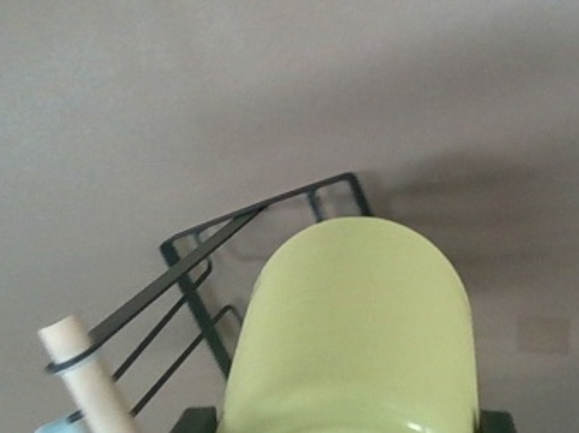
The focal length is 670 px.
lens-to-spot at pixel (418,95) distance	34.9 cm
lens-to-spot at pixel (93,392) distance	24.9 cm
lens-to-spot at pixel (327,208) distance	38.7 cm
